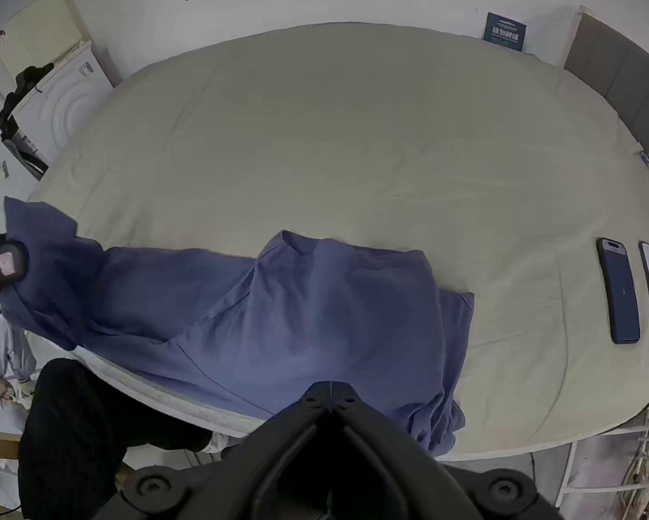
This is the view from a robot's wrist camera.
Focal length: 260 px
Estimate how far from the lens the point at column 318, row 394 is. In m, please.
0.088
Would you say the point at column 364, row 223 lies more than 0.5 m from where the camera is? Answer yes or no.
No.
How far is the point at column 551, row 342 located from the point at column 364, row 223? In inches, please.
9.7
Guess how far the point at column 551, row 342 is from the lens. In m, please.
0.189
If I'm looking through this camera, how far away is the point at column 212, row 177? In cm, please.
33.2
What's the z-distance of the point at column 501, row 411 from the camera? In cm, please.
17.1
